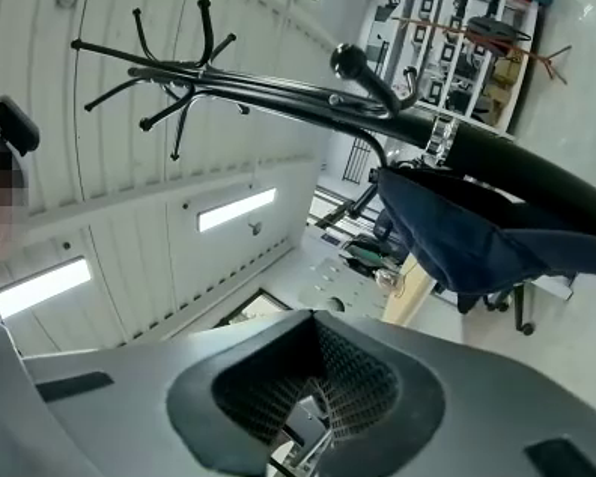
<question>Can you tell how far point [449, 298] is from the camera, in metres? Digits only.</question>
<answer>1.86</answer>
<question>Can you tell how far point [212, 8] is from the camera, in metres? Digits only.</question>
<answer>1.24</answer>
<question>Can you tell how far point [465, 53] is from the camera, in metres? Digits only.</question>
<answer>1.81</answer>
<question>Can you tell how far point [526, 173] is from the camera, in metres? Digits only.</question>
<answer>0.15</answer>
